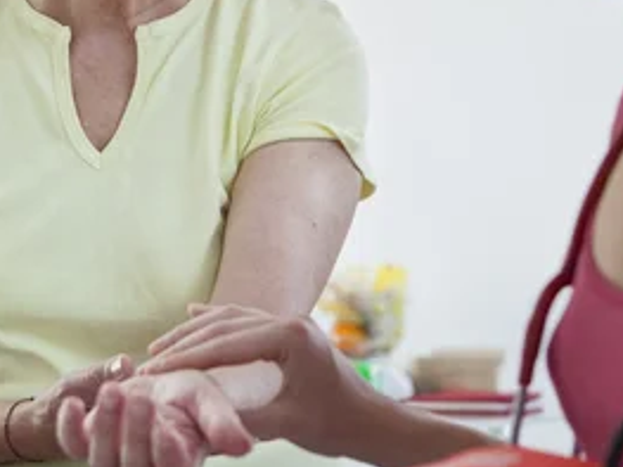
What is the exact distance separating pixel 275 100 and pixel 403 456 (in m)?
0.63

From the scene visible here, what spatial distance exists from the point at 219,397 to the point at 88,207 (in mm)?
493

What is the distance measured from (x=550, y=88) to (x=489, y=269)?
0.36 metres

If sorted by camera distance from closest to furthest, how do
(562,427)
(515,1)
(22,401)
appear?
(22,401)
(562,427)
(515,1)

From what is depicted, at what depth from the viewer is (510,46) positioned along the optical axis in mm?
3685

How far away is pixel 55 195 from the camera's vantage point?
6.07 ft

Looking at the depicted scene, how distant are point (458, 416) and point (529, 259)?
797 millimetres

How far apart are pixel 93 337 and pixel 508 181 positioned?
1.95 metres

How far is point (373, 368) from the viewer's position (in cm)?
298

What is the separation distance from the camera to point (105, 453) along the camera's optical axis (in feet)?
4.68

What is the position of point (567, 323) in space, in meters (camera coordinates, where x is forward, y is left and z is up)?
(1.20, -0.15, -0.05)

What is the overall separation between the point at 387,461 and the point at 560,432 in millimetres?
1523

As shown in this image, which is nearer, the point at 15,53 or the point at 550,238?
the point at 15,53

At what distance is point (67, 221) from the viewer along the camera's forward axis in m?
1.84

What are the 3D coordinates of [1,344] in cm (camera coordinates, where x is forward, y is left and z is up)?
(184, 28, -10)

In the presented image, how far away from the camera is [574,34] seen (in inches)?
145

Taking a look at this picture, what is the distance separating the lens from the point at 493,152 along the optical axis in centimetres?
367

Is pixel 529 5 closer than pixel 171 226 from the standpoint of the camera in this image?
No

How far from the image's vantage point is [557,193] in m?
3.69

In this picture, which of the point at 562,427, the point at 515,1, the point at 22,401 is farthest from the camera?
the point at 515,1

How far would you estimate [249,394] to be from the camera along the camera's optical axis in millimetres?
1415

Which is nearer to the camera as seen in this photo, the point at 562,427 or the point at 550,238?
the point at 562,427

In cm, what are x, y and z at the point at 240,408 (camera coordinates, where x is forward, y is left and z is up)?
(141, 5, -12)
